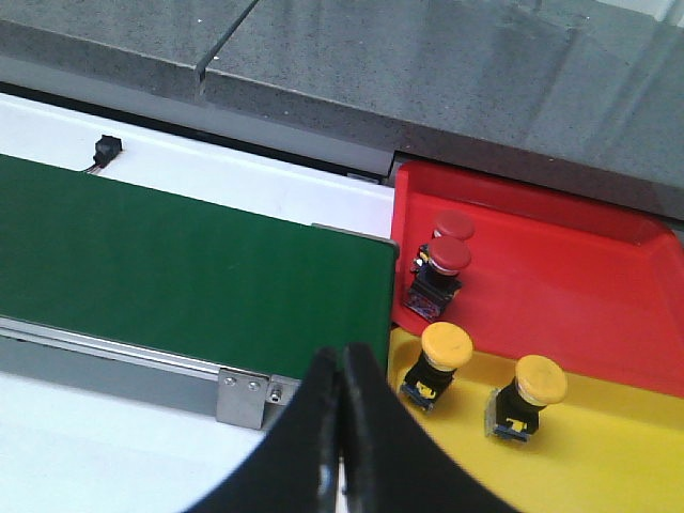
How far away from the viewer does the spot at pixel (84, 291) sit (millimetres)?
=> about 361 mm
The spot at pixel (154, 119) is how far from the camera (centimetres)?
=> about 62.0 cm
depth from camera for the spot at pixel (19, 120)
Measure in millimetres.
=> about 591 mm
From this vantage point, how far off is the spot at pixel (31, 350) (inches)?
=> about 15.8 in
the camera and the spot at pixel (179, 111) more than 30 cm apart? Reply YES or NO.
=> YES
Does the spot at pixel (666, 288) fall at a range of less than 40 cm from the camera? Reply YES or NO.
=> NO
